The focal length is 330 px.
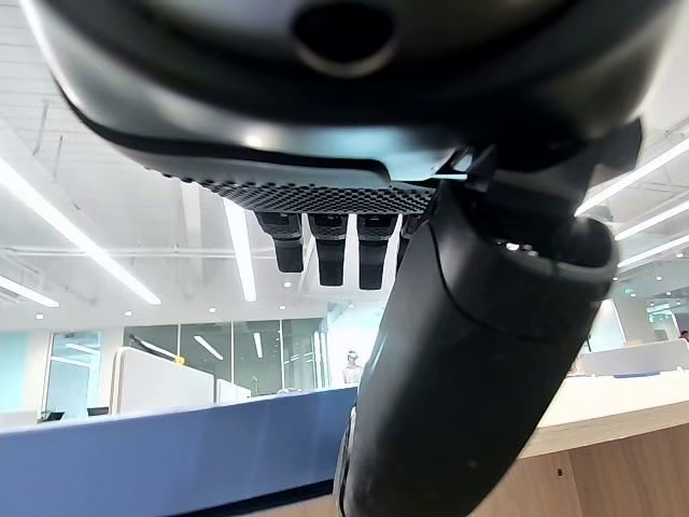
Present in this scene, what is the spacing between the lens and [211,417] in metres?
0.104

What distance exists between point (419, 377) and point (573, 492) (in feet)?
1.636

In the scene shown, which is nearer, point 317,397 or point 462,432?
point 462,432

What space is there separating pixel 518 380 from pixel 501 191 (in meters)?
0.034

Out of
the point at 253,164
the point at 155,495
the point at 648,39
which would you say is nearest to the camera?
the point at 648,39

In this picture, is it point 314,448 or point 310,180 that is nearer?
point 310,180

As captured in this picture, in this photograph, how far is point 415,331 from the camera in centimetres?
6.1

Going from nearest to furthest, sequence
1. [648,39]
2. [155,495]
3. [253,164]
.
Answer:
[648,39]
[253,164]
[155,495]

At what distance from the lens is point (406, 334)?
2.50 inches

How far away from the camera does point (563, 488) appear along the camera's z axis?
15.93 inches

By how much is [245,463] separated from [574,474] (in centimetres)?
48.0

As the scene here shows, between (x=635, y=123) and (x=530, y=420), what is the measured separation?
0.054 m

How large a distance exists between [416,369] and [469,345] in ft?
0.037

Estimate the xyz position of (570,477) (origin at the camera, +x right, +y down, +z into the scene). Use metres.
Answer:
(0.267, 0.260, 0.413)

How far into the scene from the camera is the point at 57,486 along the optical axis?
0.088m

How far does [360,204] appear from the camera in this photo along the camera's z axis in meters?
0.083

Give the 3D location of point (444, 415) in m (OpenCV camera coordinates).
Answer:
(0.016, 0.028, 0.063)

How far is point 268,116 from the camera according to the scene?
5.0 centimetres

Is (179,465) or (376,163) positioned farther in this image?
(179,465)

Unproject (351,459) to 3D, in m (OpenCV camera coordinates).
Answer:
(-0.002, 0.047, 0.083)

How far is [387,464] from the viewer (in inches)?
2.77

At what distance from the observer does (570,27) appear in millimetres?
40
